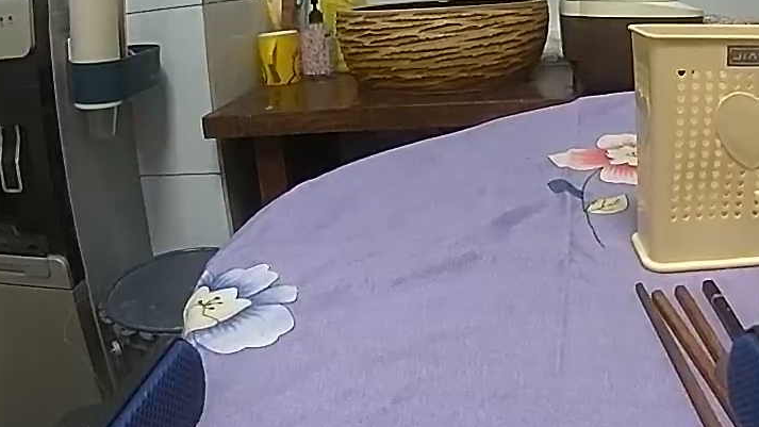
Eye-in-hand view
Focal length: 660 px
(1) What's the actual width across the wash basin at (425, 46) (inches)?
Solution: 5.5
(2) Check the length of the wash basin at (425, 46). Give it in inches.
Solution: 13.6
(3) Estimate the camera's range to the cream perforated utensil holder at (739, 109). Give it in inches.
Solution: 14.7
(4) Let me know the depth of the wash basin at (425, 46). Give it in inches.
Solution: 39.9
